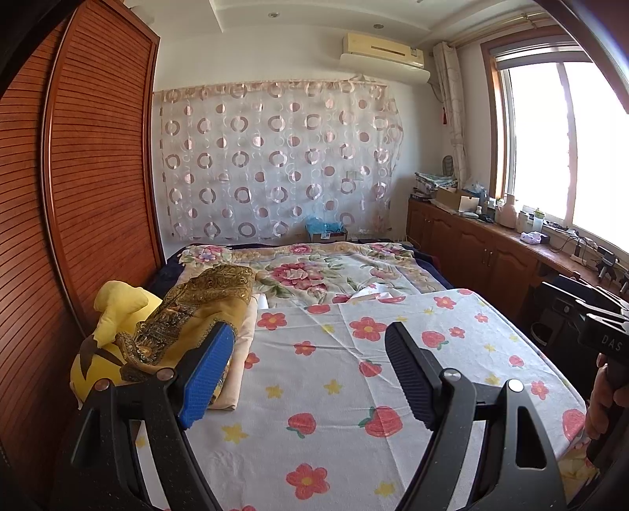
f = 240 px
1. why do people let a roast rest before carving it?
resting lets the juices settle so less runs out when you slice it.
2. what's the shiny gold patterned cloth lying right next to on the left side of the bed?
a plush toy
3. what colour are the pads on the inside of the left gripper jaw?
blue
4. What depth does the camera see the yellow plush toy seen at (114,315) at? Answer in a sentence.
The yellow plush toy seen at (114,315) appears at a camera distance of 0.42 m.
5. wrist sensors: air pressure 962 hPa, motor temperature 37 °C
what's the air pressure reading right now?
the air pressure reads 962 hPa.
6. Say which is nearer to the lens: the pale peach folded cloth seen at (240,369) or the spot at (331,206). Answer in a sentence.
The pale peach folded cloth seen at (240,369) and the spot at (331,206) differ in depth, and the closer of them is the pale peach folded cloth seen at (240,369).
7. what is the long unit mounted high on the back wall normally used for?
it's an air conditioner, used to cool or heat the room.
